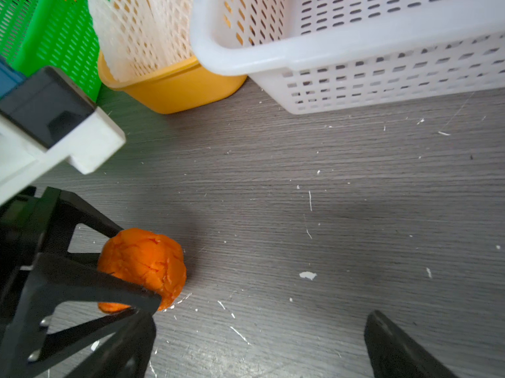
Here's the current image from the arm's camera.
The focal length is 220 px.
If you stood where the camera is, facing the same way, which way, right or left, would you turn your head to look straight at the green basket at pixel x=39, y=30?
left

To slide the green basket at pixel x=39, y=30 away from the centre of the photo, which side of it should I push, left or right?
right

